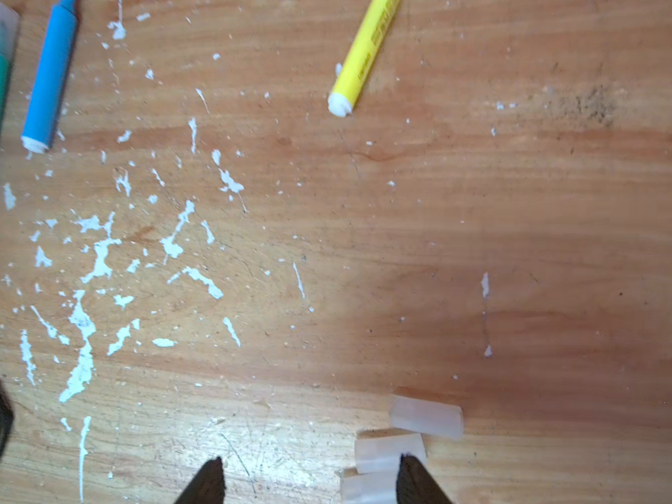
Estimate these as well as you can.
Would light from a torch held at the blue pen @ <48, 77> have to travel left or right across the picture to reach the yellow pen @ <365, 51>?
right
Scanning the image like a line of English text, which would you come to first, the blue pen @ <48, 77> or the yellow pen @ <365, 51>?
the blue pen
